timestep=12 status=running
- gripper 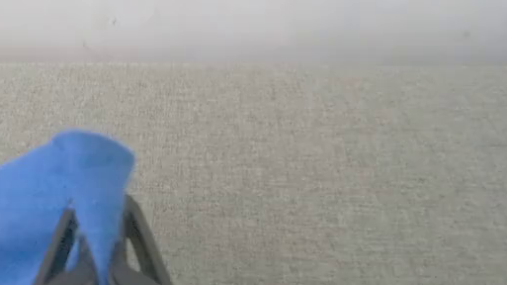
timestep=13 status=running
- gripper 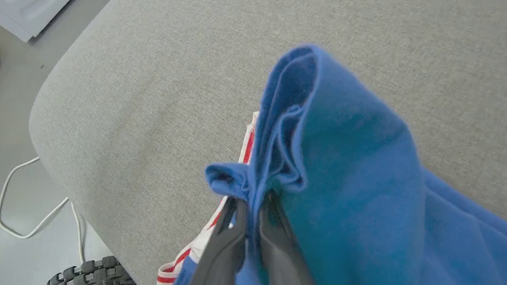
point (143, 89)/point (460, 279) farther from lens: point (143, 89)
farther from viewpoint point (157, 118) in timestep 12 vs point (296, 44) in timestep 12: point (296, 44) in timestep 12
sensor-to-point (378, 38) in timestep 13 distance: 0.24 m
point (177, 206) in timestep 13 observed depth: 0.24 m
